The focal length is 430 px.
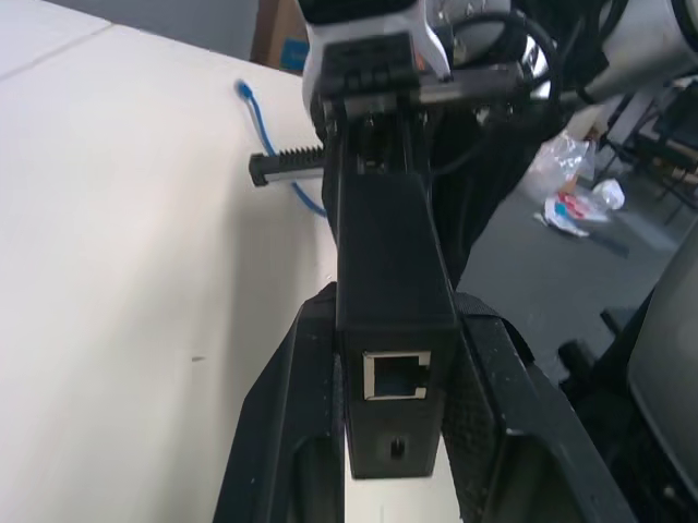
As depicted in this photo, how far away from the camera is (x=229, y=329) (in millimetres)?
233

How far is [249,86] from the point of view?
0.501 metres

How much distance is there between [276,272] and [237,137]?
0.606 ft

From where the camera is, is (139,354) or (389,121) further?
(139,354)

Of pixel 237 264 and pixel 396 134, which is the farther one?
pixel 237 264

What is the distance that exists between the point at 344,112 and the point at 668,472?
273mm

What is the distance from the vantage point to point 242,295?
25.4 centimetres

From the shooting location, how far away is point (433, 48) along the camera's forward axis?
0.532 feet

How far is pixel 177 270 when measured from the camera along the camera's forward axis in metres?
0.253

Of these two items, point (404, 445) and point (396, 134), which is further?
point (396, 134)

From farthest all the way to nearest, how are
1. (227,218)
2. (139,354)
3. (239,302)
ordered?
1. (227,218)
2. (239,302)
3. (139,354)

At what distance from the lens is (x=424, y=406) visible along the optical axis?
0.257 feet

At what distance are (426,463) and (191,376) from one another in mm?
149

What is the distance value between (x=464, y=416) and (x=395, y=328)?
18 millimetres

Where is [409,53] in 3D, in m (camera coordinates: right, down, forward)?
(0.021, -0.073, 0.150)

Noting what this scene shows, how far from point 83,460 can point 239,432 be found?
0.144 metres

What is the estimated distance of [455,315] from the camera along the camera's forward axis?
0.226ft

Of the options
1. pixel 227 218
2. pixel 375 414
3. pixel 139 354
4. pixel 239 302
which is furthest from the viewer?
pixel 227 218

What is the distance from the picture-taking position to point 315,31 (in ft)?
0.513

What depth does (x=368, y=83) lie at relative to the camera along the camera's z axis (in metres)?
0.147

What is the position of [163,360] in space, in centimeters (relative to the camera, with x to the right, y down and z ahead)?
(-8.9, 4.7, 20.6)

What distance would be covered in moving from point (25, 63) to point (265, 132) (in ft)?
0.730

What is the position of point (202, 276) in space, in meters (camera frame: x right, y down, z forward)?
(-0.087, 0.008, 0.255)
